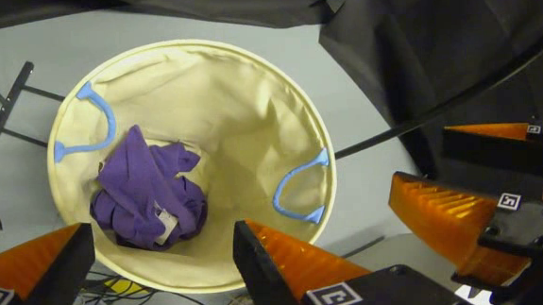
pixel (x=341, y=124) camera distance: 120.0 cm.
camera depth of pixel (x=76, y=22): 75.8 cm.
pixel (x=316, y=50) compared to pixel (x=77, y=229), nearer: Pixel (x=77, y=229).
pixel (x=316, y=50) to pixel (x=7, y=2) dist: 120.3 cm.
